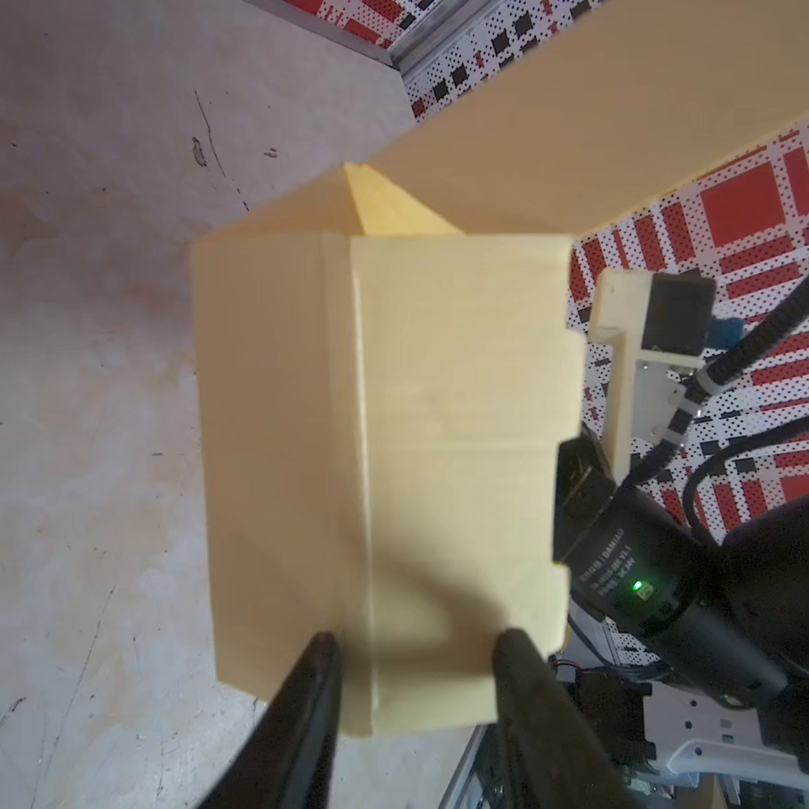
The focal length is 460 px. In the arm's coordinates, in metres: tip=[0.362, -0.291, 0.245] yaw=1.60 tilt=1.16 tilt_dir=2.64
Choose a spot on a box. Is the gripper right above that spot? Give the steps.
Box: pixel (429, 456)
Where the gripper would land: (416, 663)
Gap right in the image ~ -0.018 m (measured parallel to the ground, though from here the point appears right of the landing spot)
Gap up in the image ~ 0.034 m
Image right, in the arm's axes = (cos(yaw), sin(yaw)) = (cos(1.60), sin(1.60)) = (-0.029, 1.000)
Image up, in the arm's axes = (-sin(yaw), cos(yaw)) = (-1.000, -0.029)
Move = gap right * image right + gap up * image up = -0.018 * (-0.029, 1.000) + 0.034 * (-1.000, -0.029) = (-0.033, -0.019) m
New position = tip + move = (0.362, -0.291) + (-0.033, -0.019) = (0.329, -0.310) m
Distance to move = sqrt((-0.033)**2 + (-0.019)**2) = 0.038 m
Lined up (within 0.02 m)? 0.038 >= 0.02, so no
